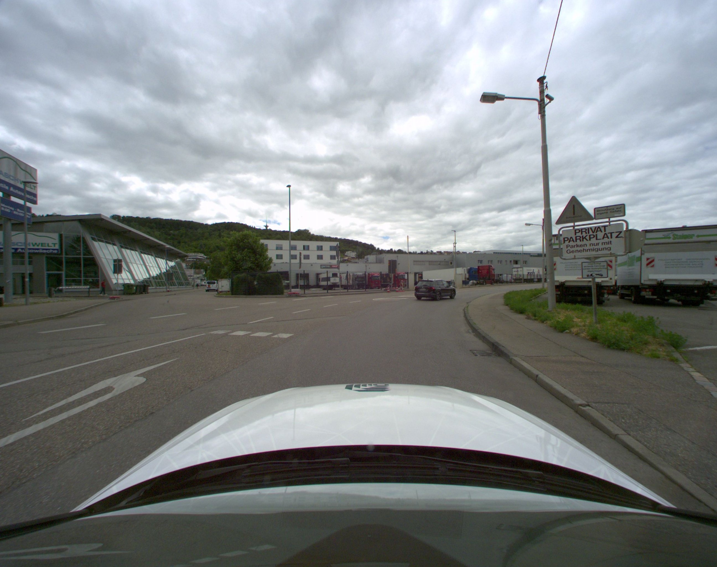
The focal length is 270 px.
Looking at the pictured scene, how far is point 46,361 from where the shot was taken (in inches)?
203

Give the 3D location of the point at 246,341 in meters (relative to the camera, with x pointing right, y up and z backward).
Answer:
(-2.94, -1.48, -6.73)

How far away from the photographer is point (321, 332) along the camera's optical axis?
794 centimetres

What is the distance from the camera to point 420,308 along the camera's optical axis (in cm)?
1476

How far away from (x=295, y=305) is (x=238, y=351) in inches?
384

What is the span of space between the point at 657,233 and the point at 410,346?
14.4 meters

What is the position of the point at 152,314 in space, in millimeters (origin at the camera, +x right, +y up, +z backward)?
(-9359, -1414, -11868)

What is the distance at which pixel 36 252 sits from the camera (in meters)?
29.3

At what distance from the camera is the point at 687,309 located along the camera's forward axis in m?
10.8

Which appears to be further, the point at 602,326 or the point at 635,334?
the point at 602,326

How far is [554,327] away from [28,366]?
11.5 metres

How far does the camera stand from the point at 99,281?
103 ft

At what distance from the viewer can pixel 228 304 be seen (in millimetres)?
16327

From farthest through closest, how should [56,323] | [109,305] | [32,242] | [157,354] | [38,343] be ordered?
1. [32,242]
2. [109,305]
3. [56,323]
4. [38,343]
5. [157,354]

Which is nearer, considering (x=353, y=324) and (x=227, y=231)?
(x=353, y=324)

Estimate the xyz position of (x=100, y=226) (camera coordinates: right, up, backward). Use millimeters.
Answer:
(-34589, 7176, -35282)

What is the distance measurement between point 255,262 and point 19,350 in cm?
3275

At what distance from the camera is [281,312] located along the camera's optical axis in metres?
12.2

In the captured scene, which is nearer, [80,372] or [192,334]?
[80,372]

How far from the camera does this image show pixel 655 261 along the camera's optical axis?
12272 millimetres

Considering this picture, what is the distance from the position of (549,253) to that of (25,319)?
19.5 meters

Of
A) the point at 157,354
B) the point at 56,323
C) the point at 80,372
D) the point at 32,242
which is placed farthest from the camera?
the point at 32,242

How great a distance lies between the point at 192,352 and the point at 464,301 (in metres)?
17.7
